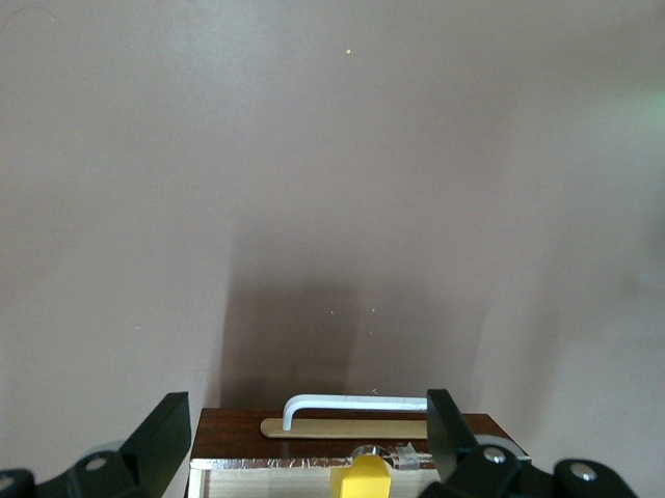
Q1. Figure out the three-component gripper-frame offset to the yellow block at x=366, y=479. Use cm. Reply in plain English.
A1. 4.3 cm to the right, 18.5 cm down and 19.9 cm forward in the gripper frame.

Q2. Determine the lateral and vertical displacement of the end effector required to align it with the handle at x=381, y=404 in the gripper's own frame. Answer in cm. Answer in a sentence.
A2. The in-plane displacement from the gripper axis to the handle at x=381, y=404 amounts to 5.8 cm to the right and 11.4 cm down.

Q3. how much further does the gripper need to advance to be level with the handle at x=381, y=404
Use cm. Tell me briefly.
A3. 21.2 cm in the pointing direction.

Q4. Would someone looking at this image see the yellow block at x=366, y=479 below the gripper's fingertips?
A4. Yes.

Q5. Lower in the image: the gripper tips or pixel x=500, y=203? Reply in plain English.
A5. The gripper tips are lower in the image.

